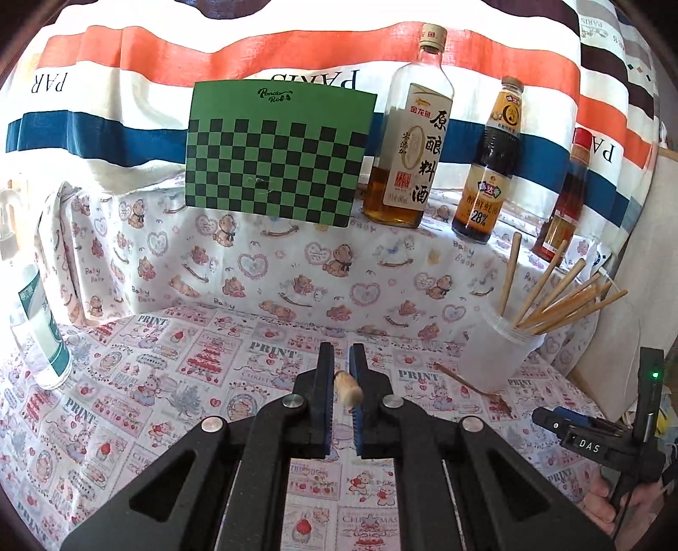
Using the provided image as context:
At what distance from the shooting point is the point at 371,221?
281mm

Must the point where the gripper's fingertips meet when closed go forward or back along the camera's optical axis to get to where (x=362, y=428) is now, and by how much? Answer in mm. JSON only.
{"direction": "back", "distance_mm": 63}

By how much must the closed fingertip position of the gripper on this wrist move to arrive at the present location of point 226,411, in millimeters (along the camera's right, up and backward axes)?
(-102, -83, -71)

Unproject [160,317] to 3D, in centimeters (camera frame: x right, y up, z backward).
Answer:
(-23.6, -4.5, -28.7)

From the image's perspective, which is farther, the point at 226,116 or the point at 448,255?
the point at 448,255

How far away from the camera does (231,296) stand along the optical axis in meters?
0.306

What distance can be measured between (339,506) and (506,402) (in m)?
0.248

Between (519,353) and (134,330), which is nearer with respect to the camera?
(519,353)

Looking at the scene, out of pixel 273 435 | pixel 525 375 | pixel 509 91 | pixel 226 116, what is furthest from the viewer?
pixel 525 375

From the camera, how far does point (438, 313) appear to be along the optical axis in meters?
0.330

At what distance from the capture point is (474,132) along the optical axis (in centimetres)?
27.3

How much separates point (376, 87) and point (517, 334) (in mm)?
332

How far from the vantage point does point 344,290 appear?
30.2 centimetres

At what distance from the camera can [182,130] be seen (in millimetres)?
242

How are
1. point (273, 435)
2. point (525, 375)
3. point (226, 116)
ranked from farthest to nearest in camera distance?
point (525, 375)
point (226, 116)
point (273, 435)

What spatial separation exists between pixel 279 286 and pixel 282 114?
0.186m

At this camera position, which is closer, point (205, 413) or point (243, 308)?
point (205, 413)

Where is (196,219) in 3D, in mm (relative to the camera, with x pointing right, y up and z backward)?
(-160, 73, -258)

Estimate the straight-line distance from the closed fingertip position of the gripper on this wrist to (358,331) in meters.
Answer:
0.210

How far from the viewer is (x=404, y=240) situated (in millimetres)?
278

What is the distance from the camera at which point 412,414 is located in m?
0.068

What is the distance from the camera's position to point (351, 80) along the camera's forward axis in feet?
0.834

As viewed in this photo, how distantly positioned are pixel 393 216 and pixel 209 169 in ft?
0.659

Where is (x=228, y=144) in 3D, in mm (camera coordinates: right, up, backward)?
(-101, 128, -201)

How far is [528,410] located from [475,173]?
32.6cm

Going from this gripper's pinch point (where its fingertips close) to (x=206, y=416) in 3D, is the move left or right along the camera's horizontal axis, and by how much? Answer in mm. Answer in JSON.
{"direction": "left", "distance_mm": 118}

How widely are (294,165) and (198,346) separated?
0.219 meters
